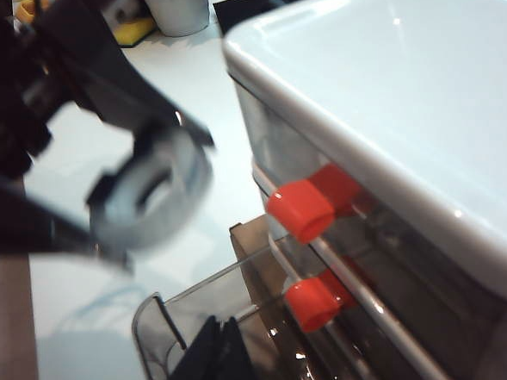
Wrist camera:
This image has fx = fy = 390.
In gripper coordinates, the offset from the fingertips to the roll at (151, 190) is 3.2cm to the left, 0.4cm up and 5.7cm forward.
